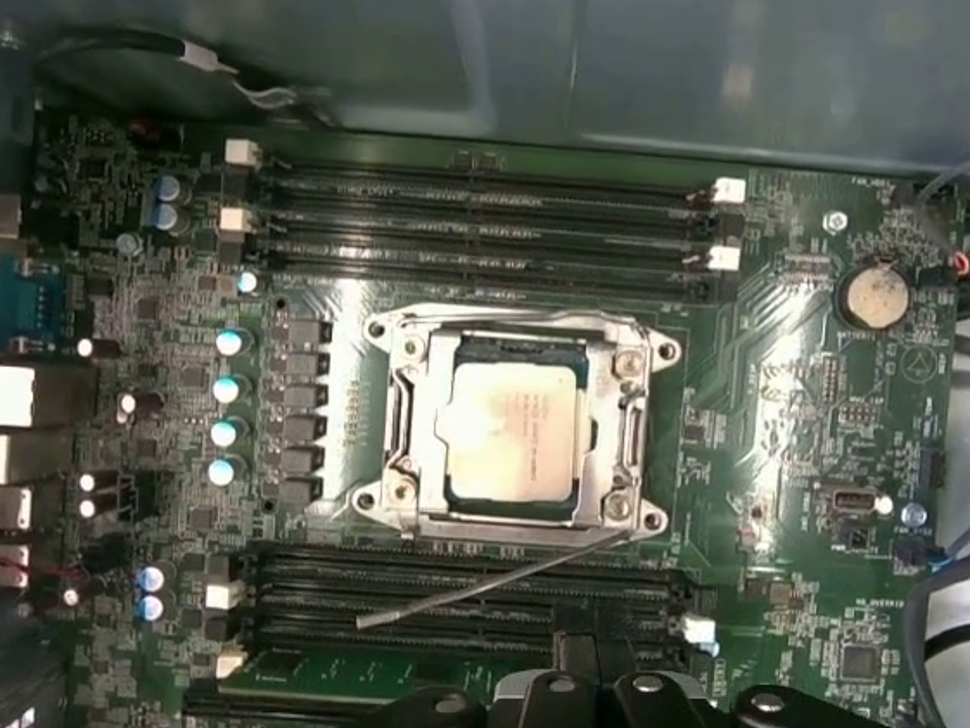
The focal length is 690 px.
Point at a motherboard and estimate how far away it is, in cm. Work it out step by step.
Position in the image: (402, 367)
Opposite edges: (73, 445), (942, 454)
Size in pixels = sqrt((942 - 73)^2 + (454 - 445)^2) = 869 px
Actual size ≈ 28.8 cm
Depth = focal length * actual size / size in pixels = 690 * 28.8 / 869 = 22.9 cm
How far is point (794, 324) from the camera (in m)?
0.228
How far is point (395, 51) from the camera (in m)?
0.170
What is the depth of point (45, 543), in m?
0.218
